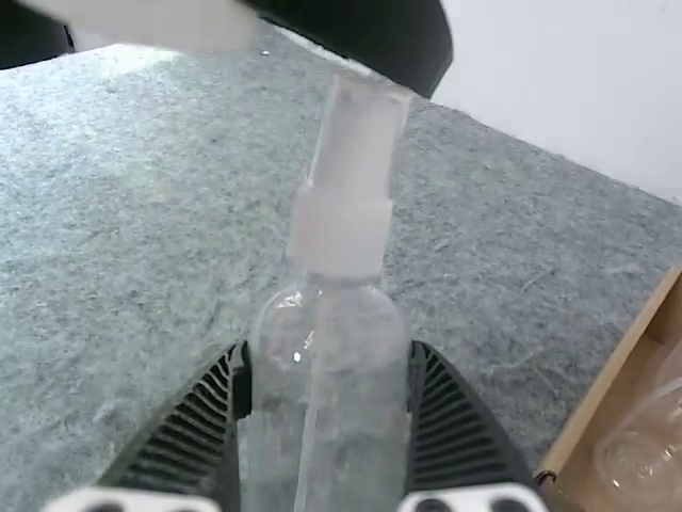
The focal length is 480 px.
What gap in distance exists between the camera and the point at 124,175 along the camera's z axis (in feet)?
1.21

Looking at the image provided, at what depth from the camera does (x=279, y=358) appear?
0.12m

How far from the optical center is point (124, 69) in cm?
49.1

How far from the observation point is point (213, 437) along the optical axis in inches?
3.79

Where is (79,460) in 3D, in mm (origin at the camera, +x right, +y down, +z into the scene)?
(-123, 92, 219)

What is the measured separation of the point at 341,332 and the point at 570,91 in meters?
0.37

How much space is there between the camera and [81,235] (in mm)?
323

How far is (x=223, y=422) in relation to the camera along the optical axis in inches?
3.99

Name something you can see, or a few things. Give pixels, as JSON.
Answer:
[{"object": "clear bottle", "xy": [325, 353]}]

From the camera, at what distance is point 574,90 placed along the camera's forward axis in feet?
1.30

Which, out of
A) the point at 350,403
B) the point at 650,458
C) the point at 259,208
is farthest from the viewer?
the point at 259,208

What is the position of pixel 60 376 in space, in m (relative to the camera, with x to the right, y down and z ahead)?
(-0.149, 0.061, 0.249)

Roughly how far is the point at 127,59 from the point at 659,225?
52.2 cm

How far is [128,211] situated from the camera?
1.120 feet

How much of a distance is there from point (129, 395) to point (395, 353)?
0.17 metres

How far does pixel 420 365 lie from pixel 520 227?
0.887 feet

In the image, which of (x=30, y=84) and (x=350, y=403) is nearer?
(x=350, y=403)

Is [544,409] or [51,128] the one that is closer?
[544,409]
